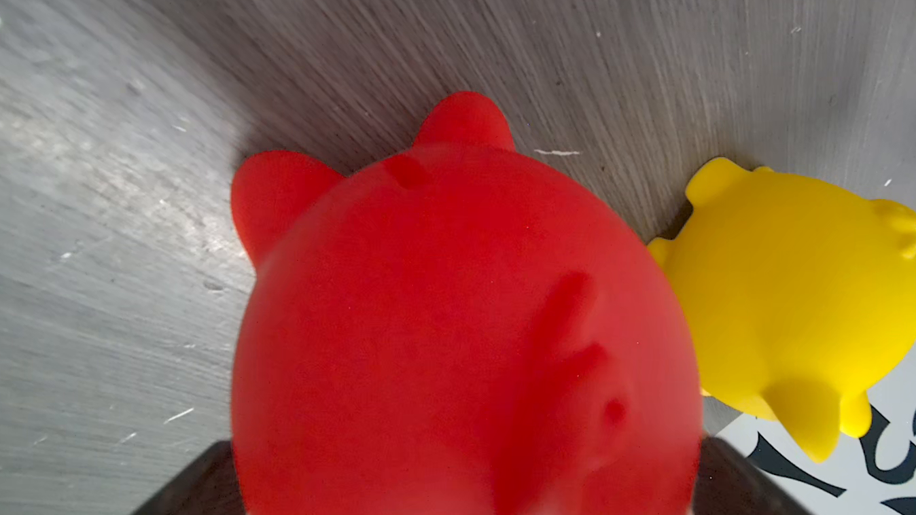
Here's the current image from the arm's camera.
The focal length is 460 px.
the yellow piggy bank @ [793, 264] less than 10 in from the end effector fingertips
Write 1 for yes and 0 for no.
1
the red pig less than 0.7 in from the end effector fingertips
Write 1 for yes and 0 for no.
0
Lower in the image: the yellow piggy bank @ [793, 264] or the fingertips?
the fingertips
